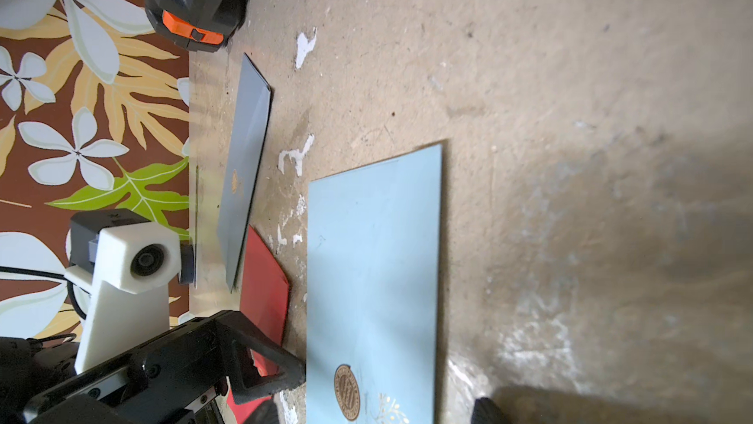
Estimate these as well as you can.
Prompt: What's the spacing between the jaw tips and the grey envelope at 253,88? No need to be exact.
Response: The fingertips are 289 mm from the grey envelope.

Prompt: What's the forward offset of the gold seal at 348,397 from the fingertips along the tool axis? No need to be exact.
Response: 46 mm or so.

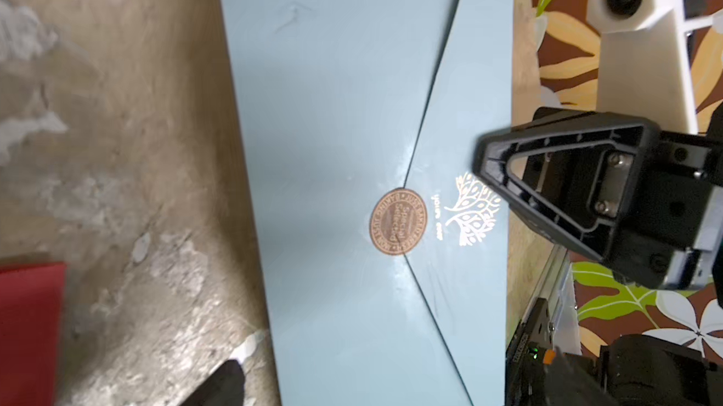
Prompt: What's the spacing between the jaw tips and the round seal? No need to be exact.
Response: The fingertips are 58 mm from the round seal.

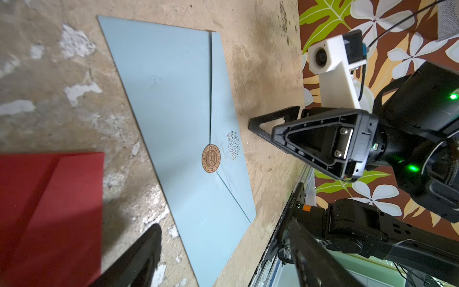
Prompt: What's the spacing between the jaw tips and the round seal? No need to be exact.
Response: The fingertips are 79 mm from the round seal.

